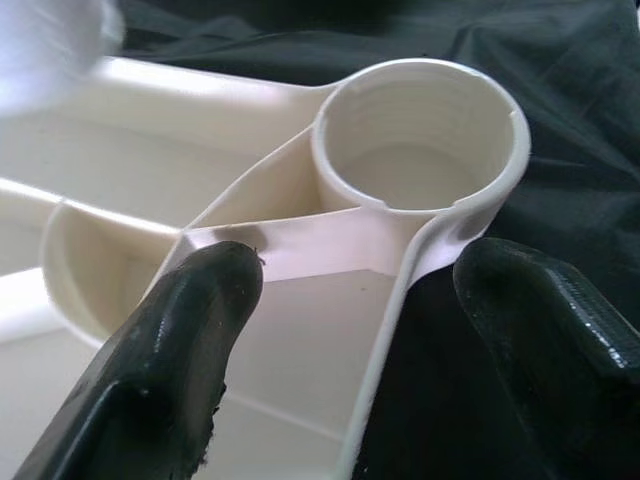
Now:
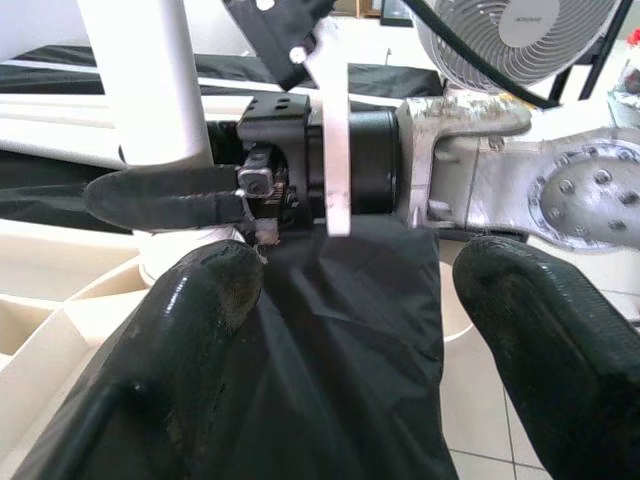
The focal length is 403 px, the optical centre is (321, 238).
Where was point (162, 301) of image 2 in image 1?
on the gripper
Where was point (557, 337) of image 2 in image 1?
on the gripper
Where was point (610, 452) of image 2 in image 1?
on the gripper
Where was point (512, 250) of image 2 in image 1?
on the gripper
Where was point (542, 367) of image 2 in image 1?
on the gripper
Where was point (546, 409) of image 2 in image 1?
on the gripper
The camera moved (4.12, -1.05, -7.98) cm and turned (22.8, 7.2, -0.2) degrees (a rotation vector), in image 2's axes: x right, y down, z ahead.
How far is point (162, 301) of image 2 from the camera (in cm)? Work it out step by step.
Match in image 1: it moves with the camera, so can't triangulate
Depth ≈ 6.9 cm
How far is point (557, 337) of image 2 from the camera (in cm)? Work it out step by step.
Match in image 1: it moves with the camera, so can't triangulate
Depth ≈ 6.5 cm
